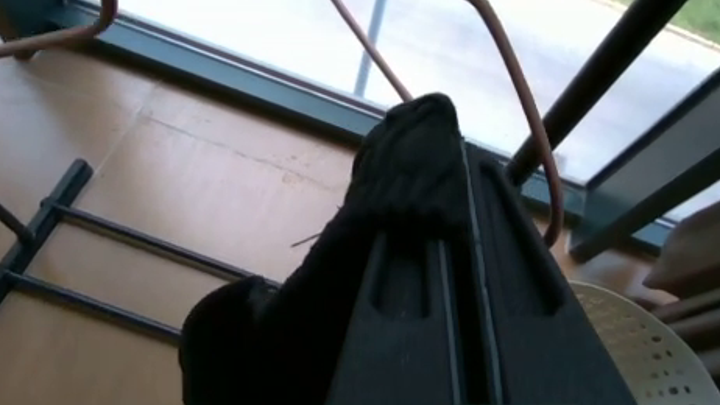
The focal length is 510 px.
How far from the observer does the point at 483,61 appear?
3.813 ft

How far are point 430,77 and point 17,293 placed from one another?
3.437 feet

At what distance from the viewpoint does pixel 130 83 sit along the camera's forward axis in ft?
4.62

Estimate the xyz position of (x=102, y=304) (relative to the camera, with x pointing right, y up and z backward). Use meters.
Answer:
(-0.541, -0.214, -1.128)

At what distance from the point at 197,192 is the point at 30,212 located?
35.9 centimetres

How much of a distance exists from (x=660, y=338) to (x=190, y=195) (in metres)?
1.08

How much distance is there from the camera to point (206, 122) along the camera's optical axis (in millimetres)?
1364

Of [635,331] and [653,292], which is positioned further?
[653,292]

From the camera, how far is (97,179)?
126.5 centimetres

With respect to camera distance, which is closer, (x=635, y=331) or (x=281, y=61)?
(x=635, y=331)

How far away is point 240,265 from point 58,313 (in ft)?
1.23

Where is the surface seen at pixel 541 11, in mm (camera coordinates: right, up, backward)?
(378, 397, -997)

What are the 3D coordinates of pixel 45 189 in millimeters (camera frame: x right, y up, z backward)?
(-727, 33, -1242)

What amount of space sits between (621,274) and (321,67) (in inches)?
39.90

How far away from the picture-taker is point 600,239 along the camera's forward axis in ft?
3.93

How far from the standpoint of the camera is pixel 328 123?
1.35 metres

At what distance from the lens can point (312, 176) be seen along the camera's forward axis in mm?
1331

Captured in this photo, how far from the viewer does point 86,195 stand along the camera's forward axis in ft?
4.09

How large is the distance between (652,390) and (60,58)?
1.66 m

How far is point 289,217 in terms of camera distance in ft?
4.18
